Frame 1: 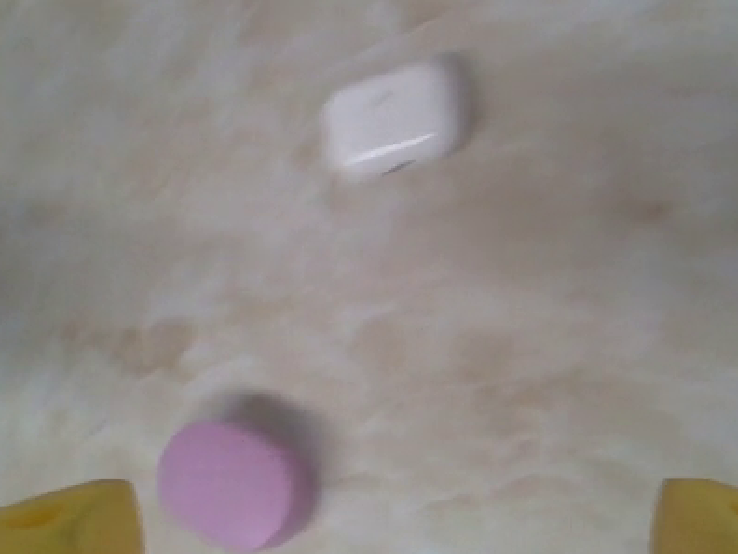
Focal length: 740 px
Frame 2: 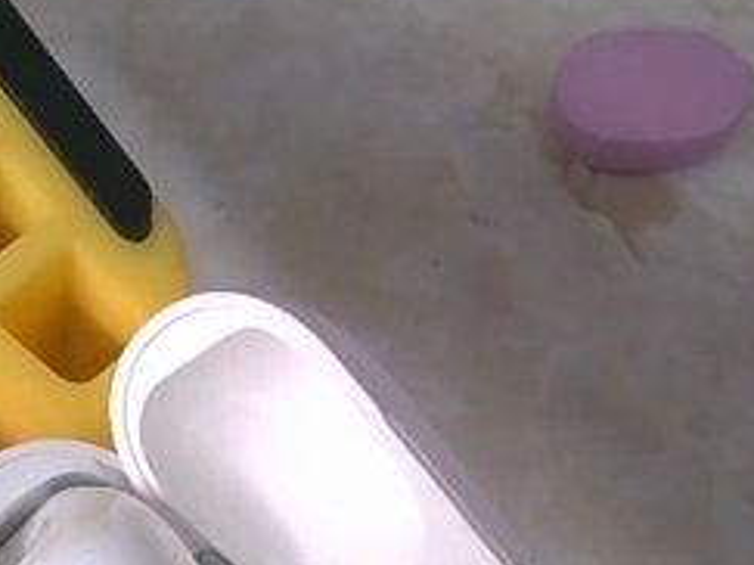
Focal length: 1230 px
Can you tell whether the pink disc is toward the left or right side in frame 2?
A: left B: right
B

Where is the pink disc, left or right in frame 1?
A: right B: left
B

